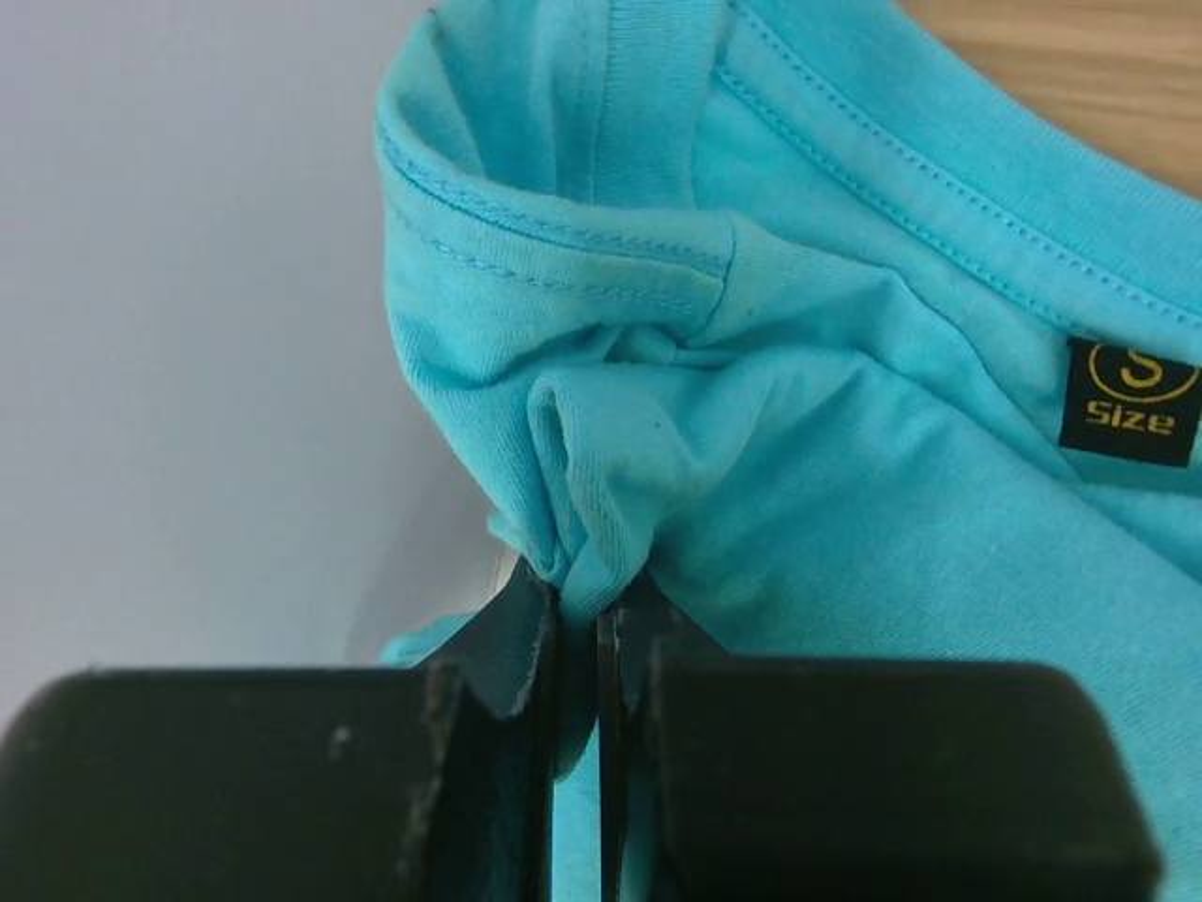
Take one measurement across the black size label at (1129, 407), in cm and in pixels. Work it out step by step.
Actual size ≈ 1.5 cm
Edges: (1119, 457), (1140, 354)
Size in the image = √((1140 - 1119)² + (457 - 354)²) = 105 px
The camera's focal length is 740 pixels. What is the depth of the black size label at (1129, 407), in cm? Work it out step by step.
Depth = focal length · actual size / size in the image = 740 · 1.5 / 105 = 10.6 cm
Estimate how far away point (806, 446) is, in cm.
12.0
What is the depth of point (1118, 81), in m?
0.105
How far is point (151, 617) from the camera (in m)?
0.157
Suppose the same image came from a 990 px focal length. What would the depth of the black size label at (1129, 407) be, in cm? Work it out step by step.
Depth = focal length · actual size / size in the image = 990 · 1.5 / 105 = 14.1 cm
